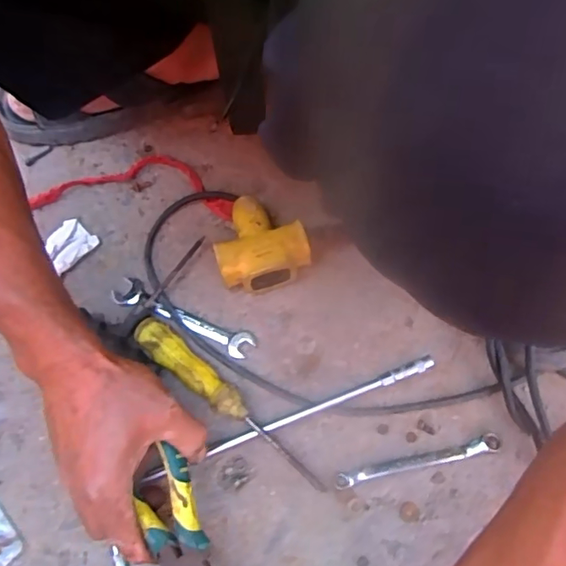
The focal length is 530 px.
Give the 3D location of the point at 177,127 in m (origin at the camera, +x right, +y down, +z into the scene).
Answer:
(-0.113, -0.167, 0.576)

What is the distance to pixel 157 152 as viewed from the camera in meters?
0.565

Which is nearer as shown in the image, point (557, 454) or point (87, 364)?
point (557, 454)

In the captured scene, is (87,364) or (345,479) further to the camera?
(345,479)

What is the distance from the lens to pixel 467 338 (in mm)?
478

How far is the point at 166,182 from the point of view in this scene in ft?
1.804

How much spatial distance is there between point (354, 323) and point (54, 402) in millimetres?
258

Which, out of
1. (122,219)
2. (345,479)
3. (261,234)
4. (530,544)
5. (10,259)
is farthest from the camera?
(122,219)

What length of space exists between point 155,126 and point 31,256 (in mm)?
277

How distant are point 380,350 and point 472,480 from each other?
0.418ft

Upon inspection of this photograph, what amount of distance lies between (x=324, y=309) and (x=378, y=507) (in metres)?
0.173

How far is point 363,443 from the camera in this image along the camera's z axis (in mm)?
444

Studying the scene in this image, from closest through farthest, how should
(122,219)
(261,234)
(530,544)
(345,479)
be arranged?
(530,544) → (345,479) → (261,234) → (122,219)

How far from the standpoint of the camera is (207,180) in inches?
21.77

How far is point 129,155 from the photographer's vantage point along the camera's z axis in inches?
22.21

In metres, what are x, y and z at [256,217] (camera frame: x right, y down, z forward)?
(-0.024, -0.060, 0.491)

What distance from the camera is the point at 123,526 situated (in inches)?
14.33

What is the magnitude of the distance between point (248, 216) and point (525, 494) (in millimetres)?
318

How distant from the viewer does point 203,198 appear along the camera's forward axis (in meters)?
0.545

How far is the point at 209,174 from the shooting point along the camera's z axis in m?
0.556

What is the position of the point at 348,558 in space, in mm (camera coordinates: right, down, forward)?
(50, 211, 410)

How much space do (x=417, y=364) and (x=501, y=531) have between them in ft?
0.613

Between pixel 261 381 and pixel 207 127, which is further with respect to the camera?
pixel 207 127
